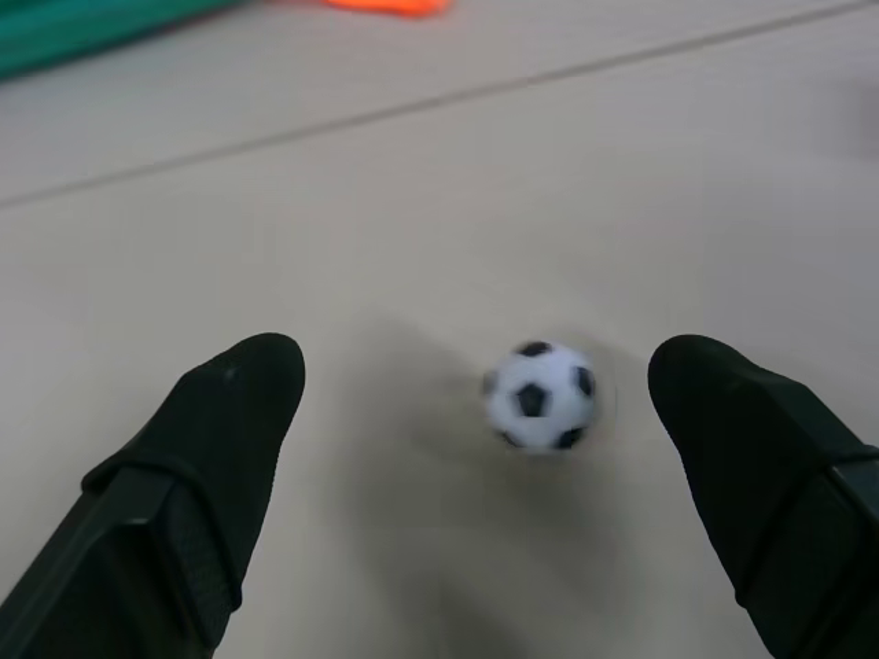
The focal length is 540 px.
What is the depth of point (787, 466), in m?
0.06
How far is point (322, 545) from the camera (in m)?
0.10
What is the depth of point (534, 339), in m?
0.13
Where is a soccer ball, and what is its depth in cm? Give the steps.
Location: (539, 394)
Edges: (539, 342), (539, 452)
Size in the image = 452 - 342 = 110 px
Actual size ≈ 2.3 cm
Depth = focal length * actual size / size in the image = 540 * 2.3 / 110 = 11.3 cm
